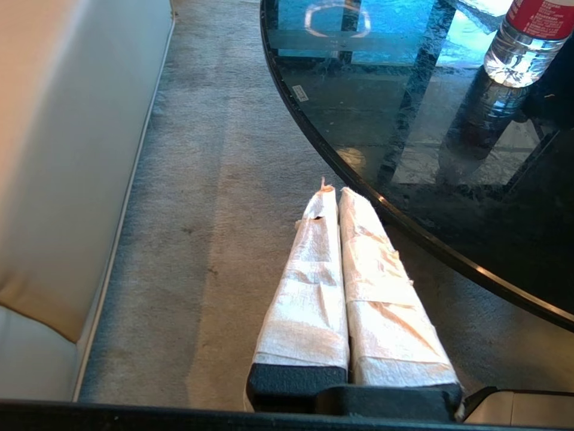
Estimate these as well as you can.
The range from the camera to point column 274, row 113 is 99.7 centimetres.
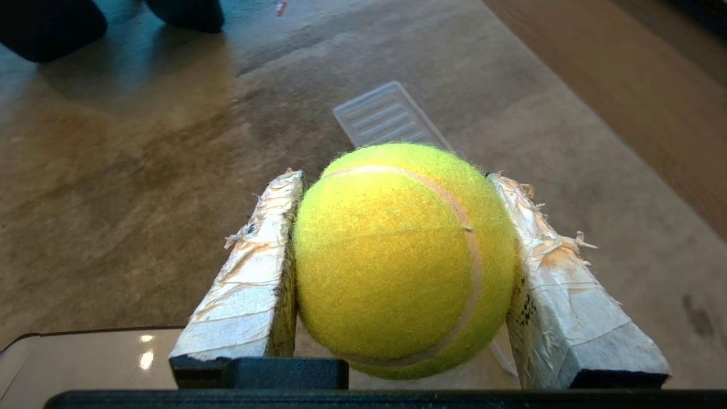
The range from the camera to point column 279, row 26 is 104.5 centimetres.
